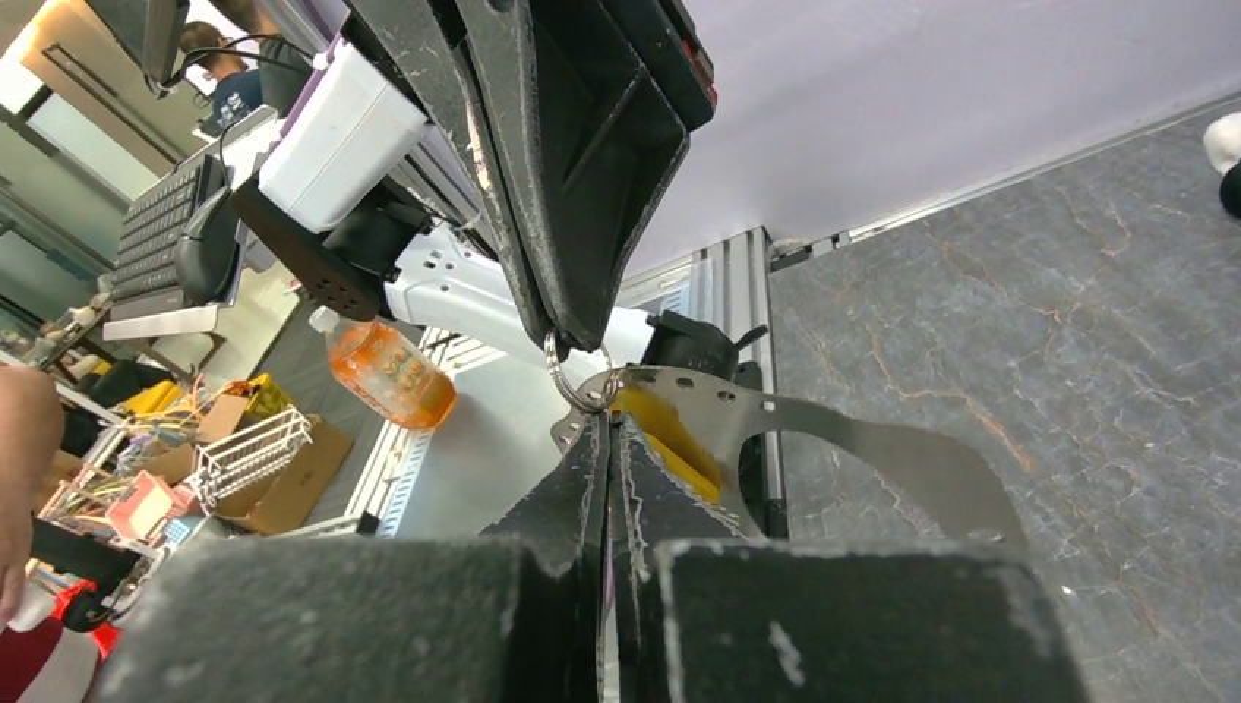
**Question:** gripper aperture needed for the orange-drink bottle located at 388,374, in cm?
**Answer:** 9.1 cm

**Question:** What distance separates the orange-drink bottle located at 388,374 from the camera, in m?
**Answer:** 0.768 m

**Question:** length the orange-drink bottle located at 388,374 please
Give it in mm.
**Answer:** 180 mm

